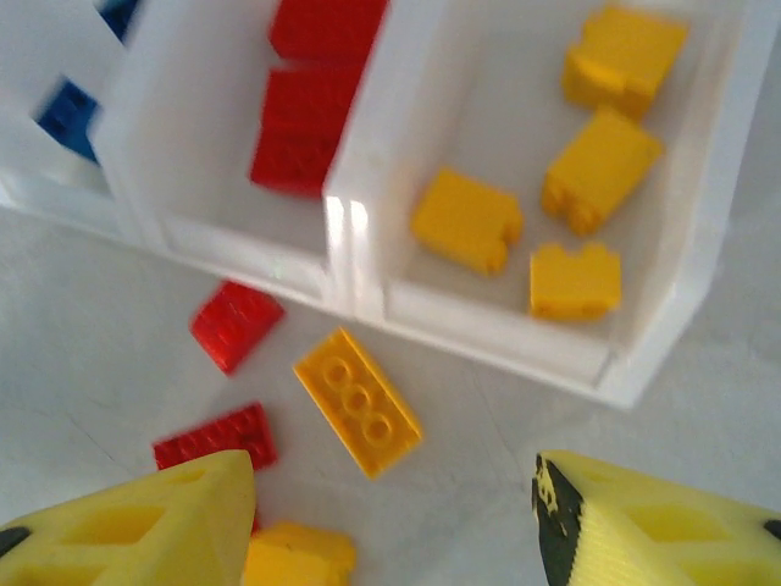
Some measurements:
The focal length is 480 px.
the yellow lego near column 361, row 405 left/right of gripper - Left.
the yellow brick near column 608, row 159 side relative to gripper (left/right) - Right.
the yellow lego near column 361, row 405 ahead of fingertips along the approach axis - 0.109 meters.
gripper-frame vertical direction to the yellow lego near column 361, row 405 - Down.
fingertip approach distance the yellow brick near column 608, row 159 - 0.137 meters.
